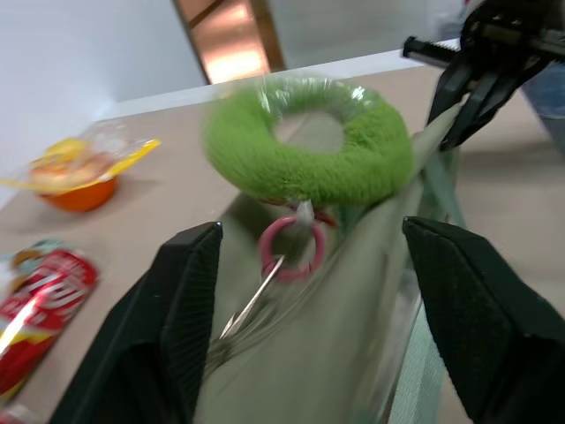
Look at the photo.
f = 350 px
the point at (x=86, y=140) vs the point at (x=478, y=241) nearer camera = the point at (x=478, y=241)
distance from the point at (x=86, y=140) to the point at (x=466, y=254) = 499 millimetres
est. distance the point at (x=192, y=384) to the point at (x=408, y=238) = 70 millimetres
the point at (x=192, y=384) depth value = 68 millimetres
the point at (x=498, y=90)–the point at (x=478, y=241) distance = 182 millimetres
